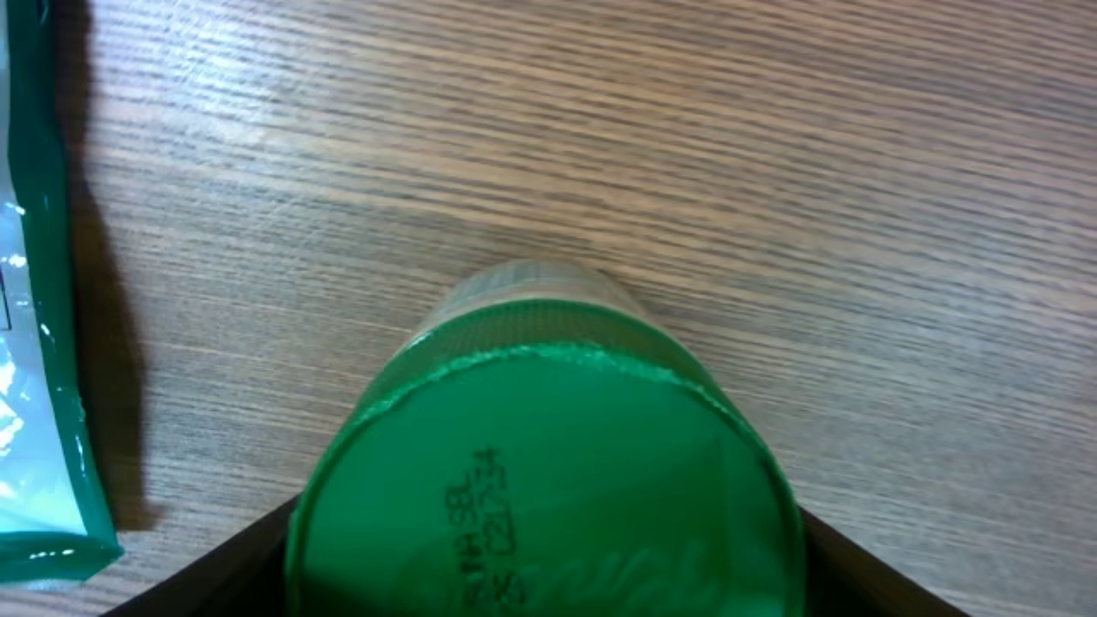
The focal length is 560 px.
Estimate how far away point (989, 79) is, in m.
0.138
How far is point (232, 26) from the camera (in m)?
0.133
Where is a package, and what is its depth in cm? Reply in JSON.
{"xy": [59, 540], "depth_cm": 14.8}
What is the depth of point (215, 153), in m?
0.139
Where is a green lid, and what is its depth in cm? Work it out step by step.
Position in the image: (545, 482)
Endpoints: (325, 457), (772, 459)
Span in the image = sqrt((772 - 325)**2 + (459 - 457)**2) = 447 px
True span ~ 5.5 cm
Depth = focal length * true span / span in the image = 560 * 5.5 / 447 = 6.9 cm
